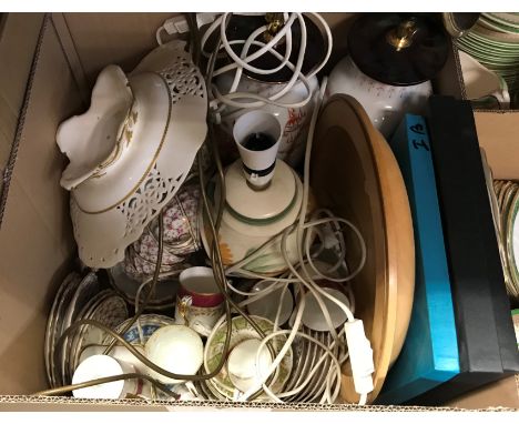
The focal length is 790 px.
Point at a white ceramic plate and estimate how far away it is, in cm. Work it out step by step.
Location: (52, 325)
Endpoints: (49, 384), (67, 275)
Apparent span = √((67 − 49)² + (384 − 275)²) = 110 px
Real span ≈ 14.4 cm
Distance = focal length × real span ÷ apparent span = 790 × 14.4 ÷ 110 = 103.4 cm
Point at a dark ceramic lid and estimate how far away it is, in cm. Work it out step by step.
Location: (268, 59)
Endpoints: (227, 37), (324, 54)
Apparent span = √((324 − 227)² + (54 − 37)²) = 98 px
Real span ≈ 13.6 cm
Distance = focal length × real span ÷ apparent span = 790 × 13.6 ÷ 98 = 109.6 cm
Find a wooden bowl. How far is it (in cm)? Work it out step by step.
Location: (379, 221)
Endpoints: (344, 94), (377, 394)
Apparent span = √((377 − 344)² + (394 − 94)²) = 302 px
Real span ≈ 36.3 cm
Distance = focal length × real span ÷ apparent span = 790 × 36.3 ÷ 302 = 95.0 cm
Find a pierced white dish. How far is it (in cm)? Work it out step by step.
Location: (132, 151)
Endpoints: (83, 260), (181, 42)
Apparent span = √((181 − 83)² + (260 − 42)²) = 239 px
Real span ≈ 29.8 cm
Distance = focal length × real span ÷ apparent span = 790 × 29.8 ÷ 239 = 98.5 cm
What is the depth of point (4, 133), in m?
0.94
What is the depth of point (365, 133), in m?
0.96
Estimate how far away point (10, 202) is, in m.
0.94
